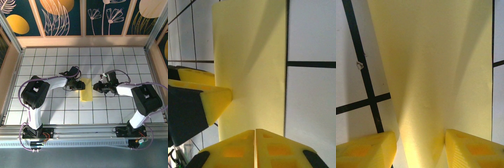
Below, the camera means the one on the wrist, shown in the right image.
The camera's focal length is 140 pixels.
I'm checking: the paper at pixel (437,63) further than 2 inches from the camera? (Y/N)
Y.
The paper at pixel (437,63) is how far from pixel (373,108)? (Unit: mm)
49
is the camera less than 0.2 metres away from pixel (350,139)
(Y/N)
Y.
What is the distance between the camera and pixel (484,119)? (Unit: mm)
129
